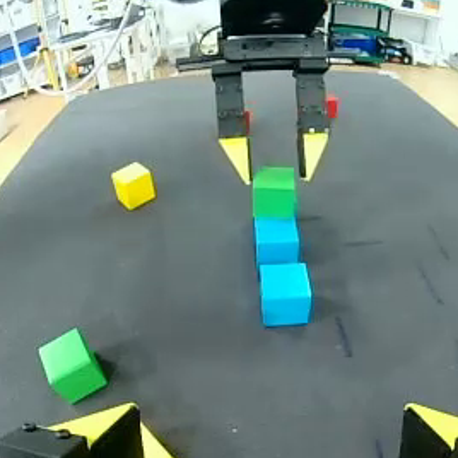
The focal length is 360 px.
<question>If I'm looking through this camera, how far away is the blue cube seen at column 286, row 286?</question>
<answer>8.9 inches.</answer>
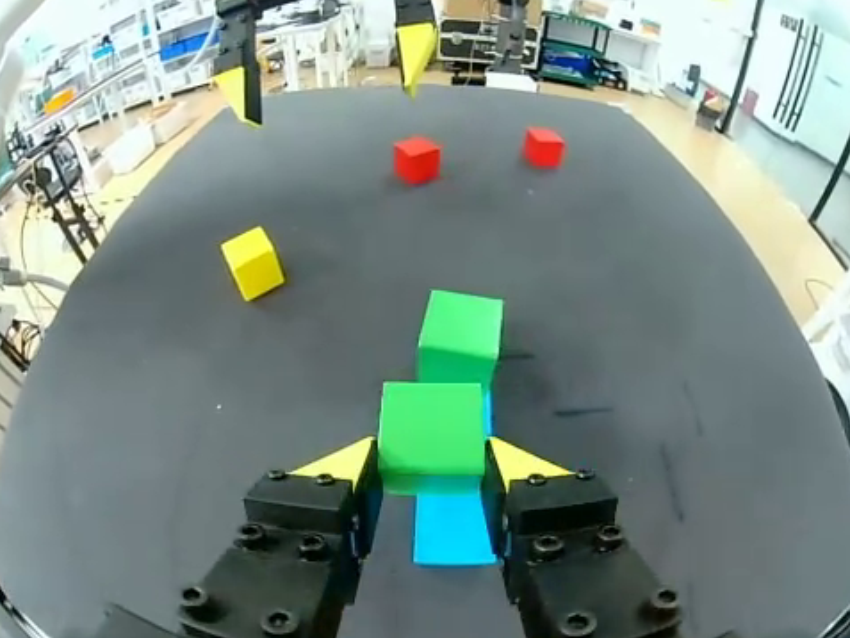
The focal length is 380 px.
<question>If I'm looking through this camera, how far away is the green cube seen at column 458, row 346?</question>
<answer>5.5 inches.</answer>
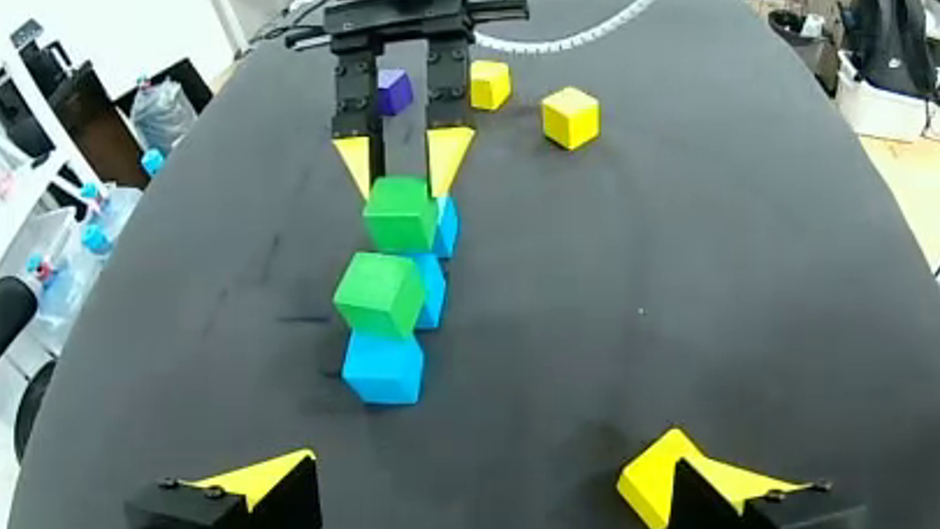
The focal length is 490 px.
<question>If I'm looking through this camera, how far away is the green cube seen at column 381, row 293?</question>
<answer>8.4 inches.</answer>
